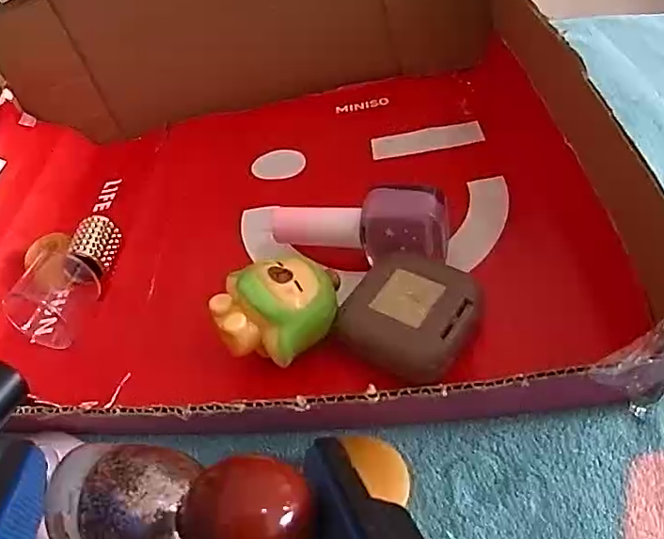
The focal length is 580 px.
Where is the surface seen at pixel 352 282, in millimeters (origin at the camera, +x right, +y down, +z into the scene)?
(9, 6, 255)

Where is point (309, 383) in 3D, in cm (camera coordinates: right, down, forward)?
(-0.8, 4.4, 22.0)

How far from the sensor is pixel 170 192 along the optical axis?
1.106 feet

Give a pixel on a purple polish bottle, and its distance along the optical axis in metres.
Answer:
(369, 221), 0.239 metres

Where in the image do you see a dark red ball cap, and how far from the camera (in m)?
(254, 521), 0.094 m

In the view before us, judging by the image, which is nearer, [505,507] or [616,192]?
[505,507]

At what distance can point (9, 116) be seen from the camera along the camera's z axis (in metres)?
0.37

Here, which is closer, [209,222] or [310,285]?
[310,285]

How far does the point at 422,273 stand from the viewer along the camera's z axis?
224 mm

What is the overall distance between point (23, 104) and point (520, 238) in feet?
1.19

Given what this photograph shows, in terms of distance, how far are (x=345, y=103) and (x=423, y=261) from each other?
0.18 meters

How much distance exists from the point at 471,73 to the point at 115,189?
9.88 inches

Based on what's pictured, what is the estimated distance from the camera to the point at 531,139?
0.28 metres

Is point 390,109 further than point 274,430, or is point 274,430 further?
point 390,109

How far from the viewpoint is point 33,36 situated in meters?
0.35

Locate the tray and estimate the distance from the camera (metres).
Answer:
[359,409], 0.173 metres

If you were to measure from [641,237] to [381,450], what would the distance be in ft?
0.38

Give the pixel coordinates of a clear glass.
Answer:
(54, 301)

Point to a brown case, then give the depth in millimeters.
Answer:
(411, 315), 212 millimeters

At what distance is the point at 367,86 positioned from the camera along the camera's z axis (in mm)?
378

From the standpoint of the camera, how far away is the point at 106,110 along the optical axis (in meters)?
0.39

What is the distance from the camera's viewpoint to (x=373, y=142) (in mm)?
336
